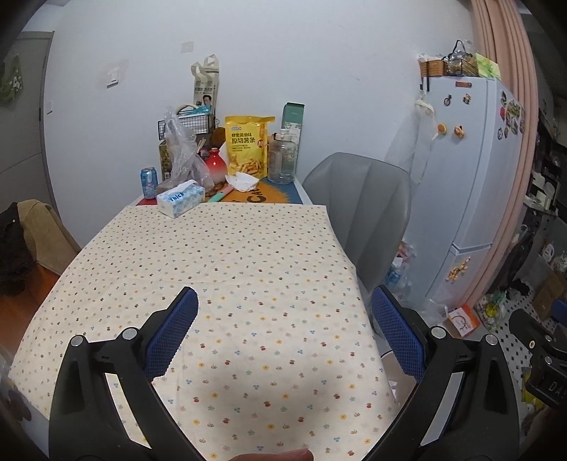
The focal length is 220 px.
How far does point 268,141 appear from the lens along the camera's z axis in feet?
3.032

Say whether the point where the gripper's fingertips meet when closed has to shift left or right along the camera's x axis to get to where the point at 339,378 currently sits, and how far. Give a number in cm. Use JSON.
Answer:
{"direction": "right", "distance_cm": 7.7}

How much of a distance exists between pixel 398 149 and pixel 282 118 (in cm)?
68.2

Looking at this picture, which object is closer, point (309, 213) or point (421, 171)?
point (309, 213)

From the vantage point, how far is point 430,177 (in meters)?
1.000

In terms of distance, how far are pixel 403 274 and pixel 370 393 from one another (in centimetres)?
106.8

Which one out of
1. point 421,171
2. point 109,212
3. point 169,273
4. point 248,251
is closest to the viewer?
point 169,273

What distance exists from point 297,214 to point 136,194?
3.416 ft

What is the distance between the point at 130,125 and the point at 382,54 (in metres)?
1.466

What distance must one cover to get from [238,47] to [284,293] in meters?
1.110

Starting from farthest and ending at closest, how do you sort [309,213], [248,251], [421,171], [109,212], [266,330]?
1. [109,212]
2. [421,171]
3. [309,213]
4. [248,251]
5. [266,330]

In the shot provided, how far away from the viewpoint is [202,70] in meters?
0.701

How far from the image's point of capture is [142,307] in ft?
1.019

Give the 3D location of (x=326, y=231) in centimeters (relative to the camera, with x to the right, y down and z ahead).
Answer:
(12.0, 1.0, 59.4)

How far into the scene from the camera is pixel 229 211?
2.116 feet

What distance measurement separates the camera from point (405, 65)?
2.827ft

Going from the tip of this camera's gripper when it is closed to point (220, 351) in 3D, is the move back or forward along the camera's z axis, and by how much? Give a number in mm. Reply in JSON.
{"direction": "forward", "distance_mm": 137}

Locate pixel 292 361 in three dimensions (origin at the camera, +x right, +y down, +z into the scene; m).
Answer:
(0.013, 0.188, 0.264)

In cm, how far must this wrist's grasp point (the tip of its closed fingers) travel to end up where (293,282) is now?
28.7

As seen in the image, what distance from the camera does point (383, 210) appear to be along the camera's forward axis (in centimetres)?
78.0

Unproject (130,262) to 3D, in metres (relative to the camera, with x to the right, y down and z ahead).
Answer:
(-0.349, 0.081, 0.407)

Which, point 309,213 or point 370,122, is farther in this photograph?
point 370,122

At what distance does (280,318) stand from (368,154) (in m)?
1.088

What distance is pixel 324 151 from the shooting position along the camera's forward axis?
43.38 inches

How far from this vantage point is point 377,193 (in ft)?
2.651

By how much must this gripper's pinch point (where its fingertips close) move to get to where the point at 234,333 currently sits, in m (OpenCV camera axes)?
(-0.074, 0.127, 0.168)
